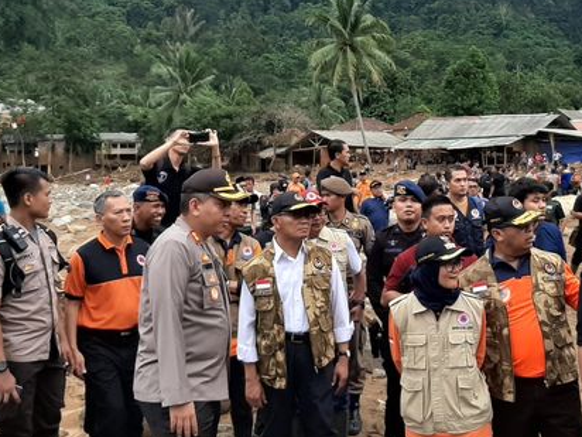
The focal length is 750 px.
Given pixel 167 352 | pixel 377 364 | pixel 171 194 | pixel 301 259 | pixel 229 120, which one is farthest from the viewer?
pixel 229 120

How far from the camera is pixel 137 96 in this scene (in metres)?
55.5

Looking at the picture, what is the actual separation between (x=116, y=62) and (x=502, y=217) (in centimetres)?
7106

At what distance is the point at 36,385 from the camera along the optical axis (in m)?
4.52

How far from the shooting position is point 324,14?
39.8m

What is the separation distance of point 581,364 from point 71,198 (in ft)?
96.6

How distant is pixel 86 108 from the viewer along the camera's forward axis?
4693cm

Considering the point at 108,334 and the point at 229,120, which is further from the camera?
the point at 229,120

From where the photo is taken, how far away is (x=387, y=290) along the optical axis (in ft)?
15.0

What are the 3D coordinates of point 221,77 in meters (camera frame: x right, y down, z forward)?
(-5.96, -12.16, 64.56)

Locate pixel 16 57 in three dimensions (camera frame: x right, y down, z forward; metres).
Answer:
(-23.43, -13.91, 66.33)

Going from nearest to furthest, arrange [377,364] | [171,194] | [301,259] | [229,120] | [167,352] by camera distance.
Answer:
[167,352] < [301,259] < [171,194] < [377,364] < [229,120]

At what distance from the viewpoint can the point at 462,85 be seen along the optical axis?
1871 inches

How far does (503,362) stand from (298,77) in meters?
64.7

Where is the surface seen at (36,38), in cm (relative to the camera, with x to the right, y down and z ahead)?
(-2447, -1741, 7427)

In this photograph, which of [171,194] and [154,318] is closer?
[154,318]

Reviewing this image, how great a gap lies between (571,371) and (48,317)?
9.46 ft

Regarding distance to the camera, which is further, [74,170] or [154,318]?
[74,170]

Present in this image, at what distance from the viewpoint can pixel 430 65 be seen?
6072 cm

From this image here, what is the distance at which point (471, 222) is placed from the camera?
5.66 meters

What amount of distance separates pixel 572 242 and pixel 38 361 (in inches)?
229

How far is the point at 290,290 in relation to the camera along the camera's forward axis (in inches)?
159

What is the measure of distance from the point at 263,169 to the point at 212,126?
3960 millimetres
